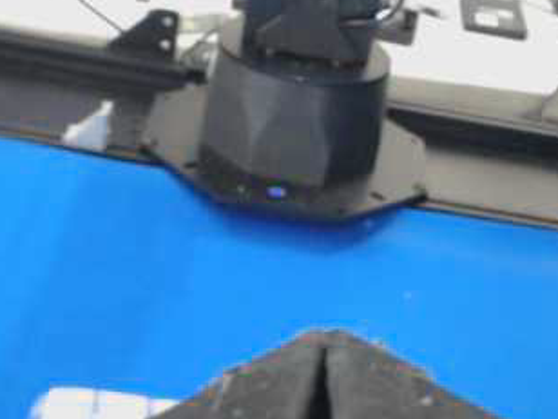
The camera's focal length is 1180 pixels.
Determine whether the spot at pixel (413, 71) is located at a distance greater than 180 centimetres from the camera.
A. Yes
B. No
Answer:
B
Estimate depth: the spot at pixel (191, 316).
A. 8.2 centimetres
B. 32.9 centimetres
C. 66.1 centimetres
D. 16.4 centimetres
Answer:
C
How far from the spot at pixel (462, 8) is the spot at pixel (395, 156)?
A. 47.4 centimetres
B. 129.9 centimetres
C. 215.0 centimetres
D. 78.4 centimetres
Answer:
A
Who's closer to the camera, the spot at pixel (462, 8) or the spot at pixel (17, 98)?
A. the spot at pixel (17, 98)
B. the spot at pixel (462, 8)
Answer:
A
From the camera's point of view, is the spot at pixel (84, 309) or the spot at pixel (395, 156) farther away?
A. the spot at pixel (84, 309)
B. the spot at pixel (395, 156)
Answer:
B
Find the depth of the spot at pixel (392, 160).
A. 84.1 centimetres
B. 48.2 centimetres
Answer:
A
